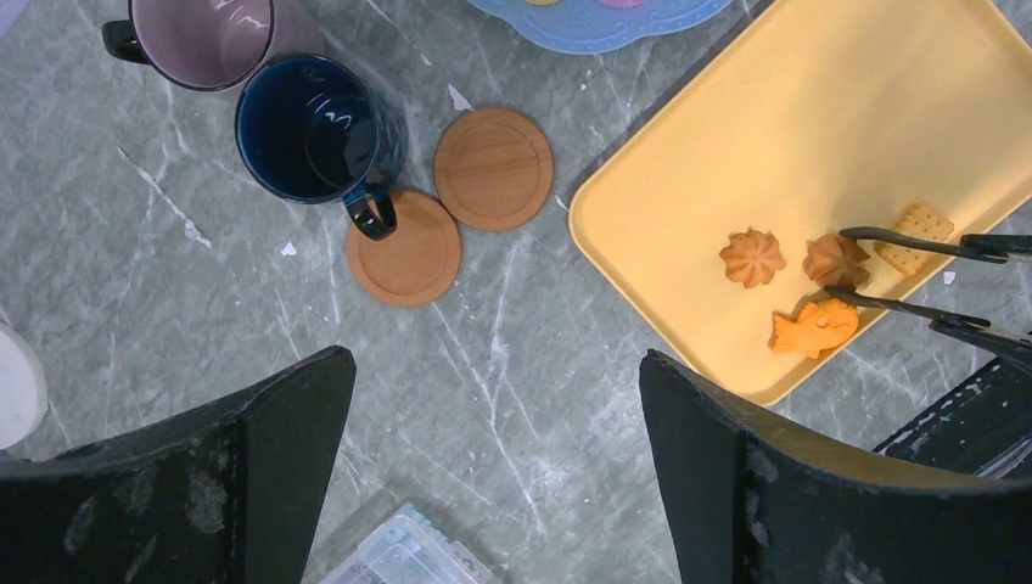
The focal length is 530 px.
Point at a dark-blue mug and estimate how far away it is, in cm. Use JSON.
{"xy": [320, 130], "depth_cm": 39.3}
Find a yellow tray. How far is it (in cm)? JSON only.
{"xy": [854, 116], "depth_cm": 37.1}
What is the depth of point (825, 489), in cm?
6.0
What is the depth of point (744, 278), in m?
0.389
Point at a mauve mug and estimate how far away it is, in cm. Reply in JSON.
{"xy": [206, 41], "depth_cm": 36.2}
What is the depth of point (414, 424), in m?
0.434
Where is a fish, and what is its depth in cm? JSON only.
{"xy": [825, 325], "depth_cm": 38.2}
